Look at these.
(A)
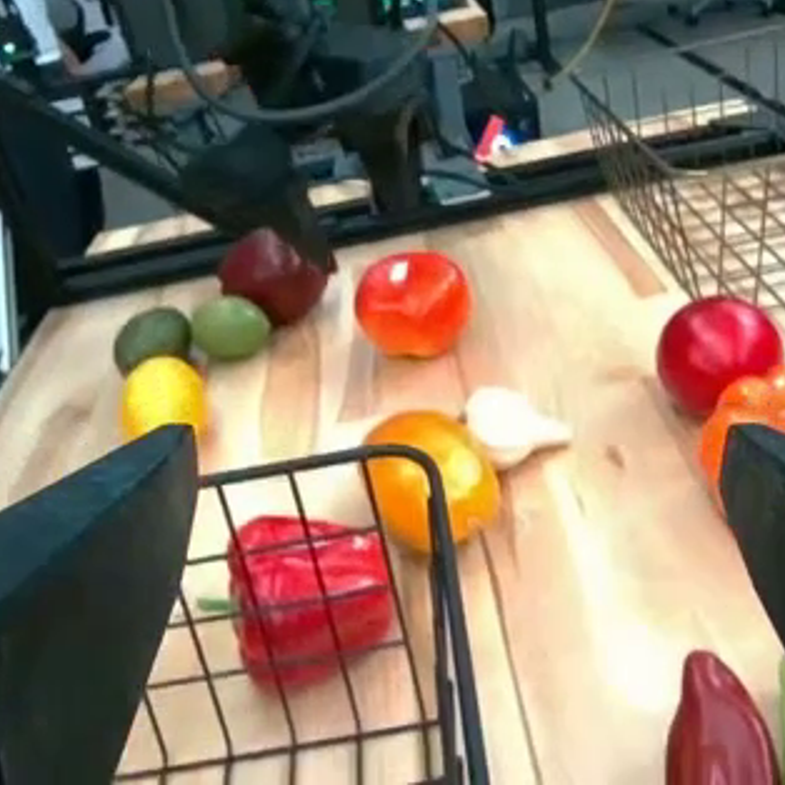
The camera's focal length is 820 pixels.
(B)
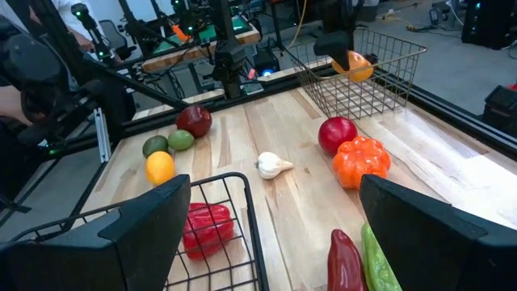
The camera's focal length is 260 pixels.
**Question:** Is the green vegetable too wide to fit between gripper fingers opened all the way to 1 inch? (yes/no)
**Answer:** Yes

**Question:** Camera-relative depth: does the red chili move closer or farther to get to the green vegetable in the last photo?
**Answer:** farther

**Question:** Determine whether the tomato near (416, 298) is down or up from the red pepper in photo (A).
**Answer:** up

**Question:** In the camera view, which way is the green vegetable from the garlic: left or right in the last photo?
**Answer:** left

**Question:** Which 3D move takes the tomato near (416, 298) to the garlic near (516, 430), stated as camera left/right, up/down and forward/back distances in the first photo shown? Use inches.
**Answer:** right 2.1; down 3.0; back 4.1

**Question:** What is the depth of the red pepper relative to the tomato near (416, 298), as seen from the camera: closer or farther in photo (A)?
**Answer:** closer

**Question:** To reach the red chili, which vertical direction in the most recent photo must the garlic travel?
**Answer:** down

